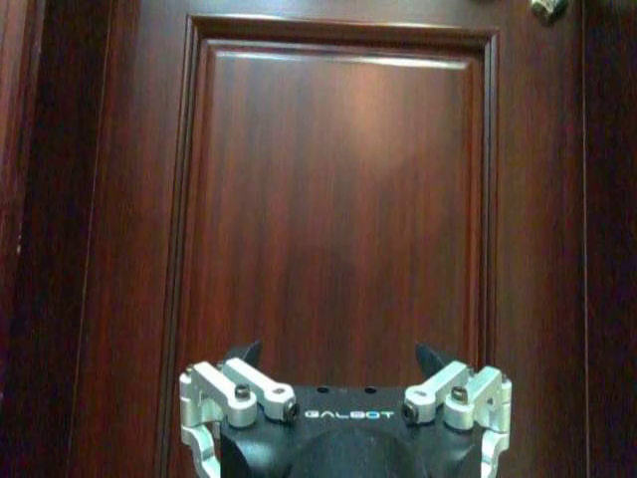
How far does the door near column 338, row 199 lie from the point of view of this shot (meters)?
Roughly 0.452 m from the viewpoint.

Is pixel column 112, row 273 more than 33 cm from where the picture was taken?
yes

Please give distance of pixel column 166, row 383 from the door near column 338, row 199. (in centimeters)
About 29.8 cm, straight-line.

